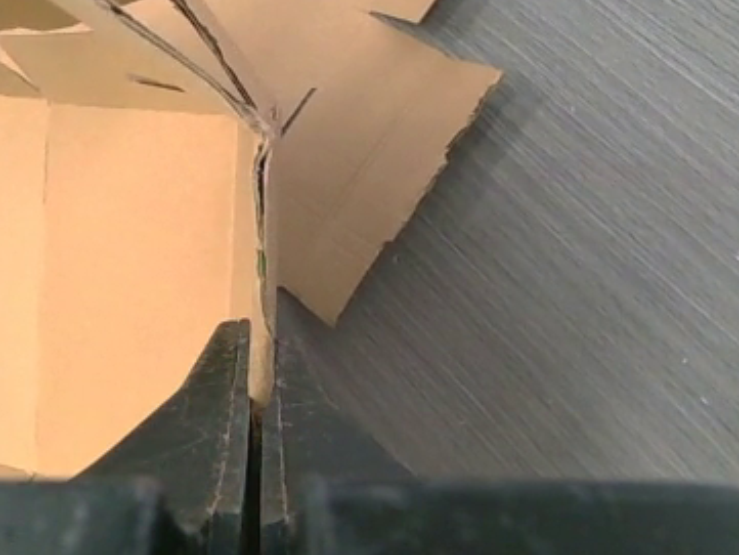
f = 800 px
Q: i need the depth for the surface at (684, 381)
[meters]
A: Around 0.436 meters
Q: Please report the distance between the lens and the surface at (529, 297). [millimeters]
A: Around 465 millimeters
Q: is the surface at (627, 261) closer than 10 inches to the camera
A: No
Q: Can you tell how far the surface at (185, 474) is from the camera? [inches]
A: Around 3.1 inches
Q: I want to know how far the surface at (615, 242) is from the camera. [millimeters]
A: Around 458 millimeters
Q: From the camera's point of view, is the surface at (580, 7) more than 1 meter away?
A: No
